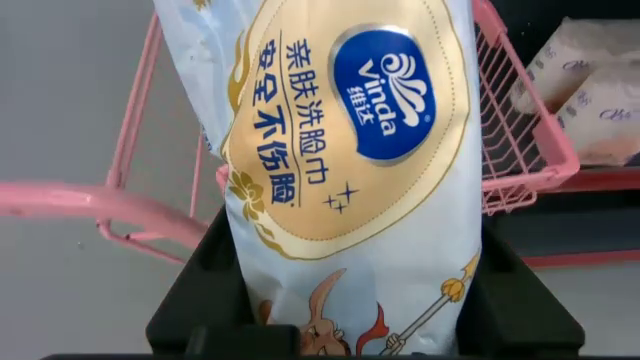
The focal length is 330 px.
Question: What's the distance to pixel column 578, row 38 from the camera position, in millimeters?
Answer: 503 mm

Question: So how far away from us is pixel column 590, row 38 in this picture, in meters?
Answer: 0.502 m

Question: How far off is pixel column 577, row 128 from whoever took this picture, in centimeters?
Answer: 51.2 cm

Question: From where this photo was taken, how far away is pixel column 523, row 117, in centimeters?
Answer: 60.0 cm

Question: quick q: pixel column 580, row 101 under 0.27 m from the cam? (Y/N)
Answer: N

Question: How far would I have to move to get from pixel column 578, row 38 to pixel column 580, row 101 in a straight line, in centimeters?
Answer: 10.0 cm

